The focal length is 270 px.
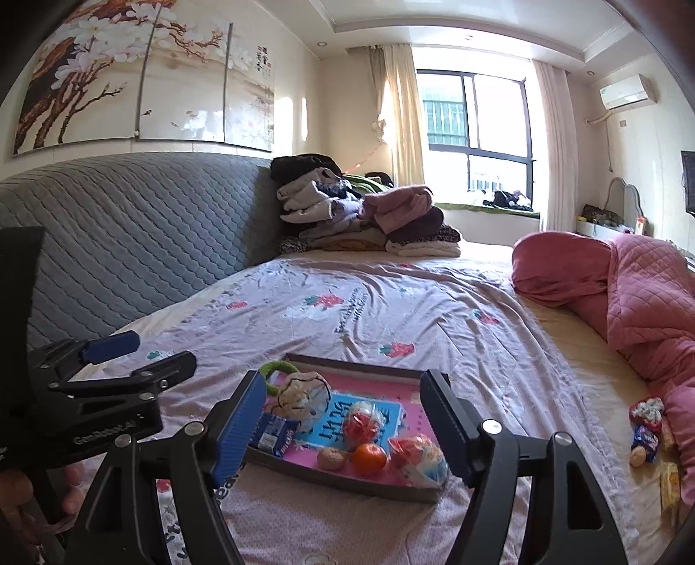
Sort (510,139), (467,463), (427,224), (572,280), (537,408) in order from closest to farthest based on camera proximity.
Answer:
1. (467,463)
2. (537,408)
3. (572,280)
4. (427,224)
5. (510,139)

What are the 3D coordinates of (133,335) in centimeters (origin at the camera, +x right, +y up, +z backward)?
(-18.4, -2.7, -17.7)

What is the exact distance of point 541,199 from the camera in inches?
90.86

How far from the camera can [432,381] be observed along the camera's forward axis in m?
0.10

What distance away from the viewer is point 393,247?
4.272 feet

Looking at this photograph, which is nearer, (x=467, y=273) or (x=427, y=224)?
(x=467, y=273)

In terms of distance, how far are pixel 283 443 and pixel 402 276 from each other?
0.74 m

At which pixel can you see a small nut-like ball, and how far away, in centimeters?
(332, 459), 27.7 centimeters

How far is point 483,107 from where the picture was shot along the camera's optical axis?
8.080 feet

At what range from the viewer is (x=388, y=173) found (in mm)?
2562

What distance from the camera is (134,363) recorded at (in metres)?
0.45

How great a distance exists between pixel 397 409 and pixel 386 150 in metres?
2.75

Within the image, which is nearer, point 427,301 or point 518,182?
point 427,301

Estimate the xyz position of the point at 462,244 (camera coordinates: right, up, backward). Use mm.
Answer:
(732, 368, -1517)

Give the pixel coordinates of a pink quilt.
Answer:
(630,296)

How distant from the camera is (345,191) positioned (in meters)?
1.50

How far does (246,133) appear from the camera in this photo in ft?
4.62

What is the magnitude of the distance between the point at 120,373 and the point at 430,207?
1.36 meters

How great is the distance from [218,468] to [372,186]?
2.07 meters
